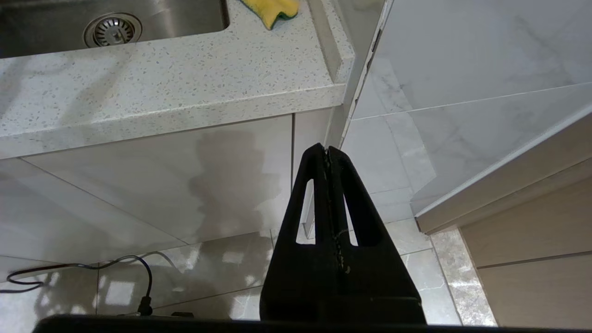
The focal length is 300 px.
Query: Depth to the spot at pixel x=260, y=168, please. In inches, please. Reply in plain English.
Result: In this image, the depth of the spot at pixel x=260, y=168 is roughly 19.8 in.
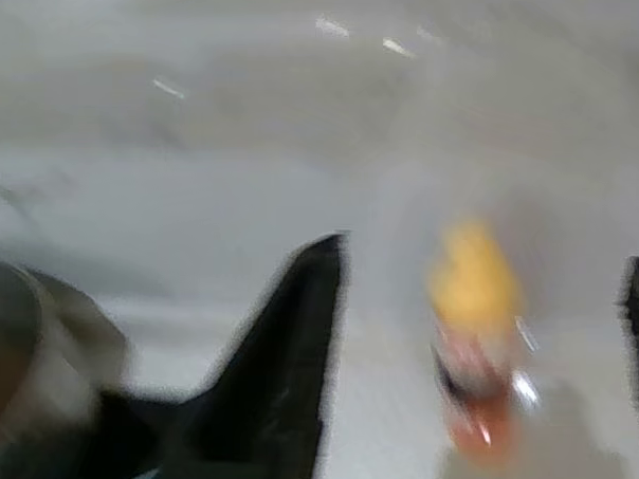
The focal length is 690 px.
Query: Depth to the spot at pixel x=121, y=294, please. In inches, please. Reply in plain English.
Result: In this image, the depth of the spot at pixel x=121, y=294 is roughly 25.1 in.
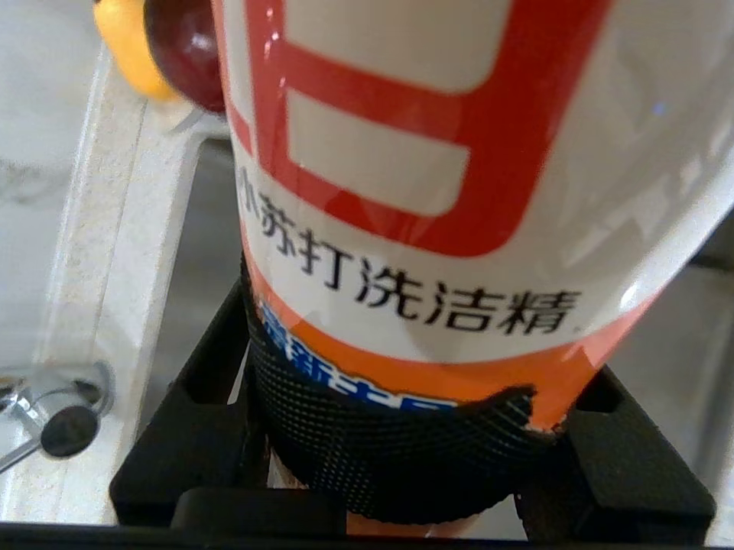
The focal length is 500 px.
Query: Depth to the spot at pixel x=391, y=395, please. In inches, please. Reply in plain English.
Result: In this image, the depth of the spot at pixel x=391, y=395 is roughly 2.7 in.
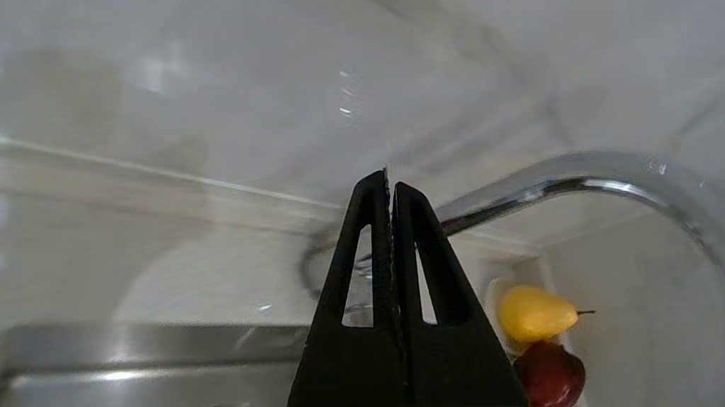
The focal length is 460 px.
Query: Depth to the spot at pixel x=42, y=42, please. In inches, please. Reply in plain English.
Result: In this image, the depth of the spot at pixel x=42, y=42 is roughly 9.0 in.
